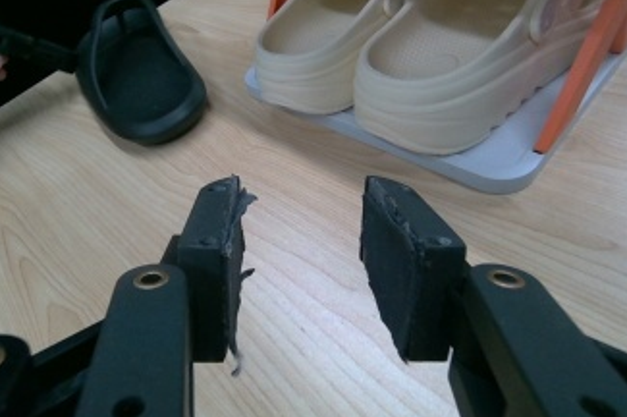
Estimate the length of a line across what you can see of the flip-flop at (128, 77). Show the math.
Actual span: about 9.8 cm
Edges: (89, 103), (177, 46)
Span in pixels = sqrt((177 - 89)^2 + (103 - 46)^2) = 105 px
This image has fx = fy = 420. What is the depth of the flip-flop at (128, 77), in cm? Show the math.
Depth = focal length * actual span / span in pixels = 420 * 9.8 / 105 = 39.2 cm
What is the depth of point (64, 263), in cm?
29.2
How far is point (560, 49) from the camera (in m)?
0.25
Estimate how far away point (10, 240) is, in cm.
32.4
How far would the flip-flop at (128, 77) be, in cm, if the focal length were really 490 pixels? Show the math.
Depth = focal length * actual span / span in pixels = 490 * 9.8 / 105 = 45.7 cm
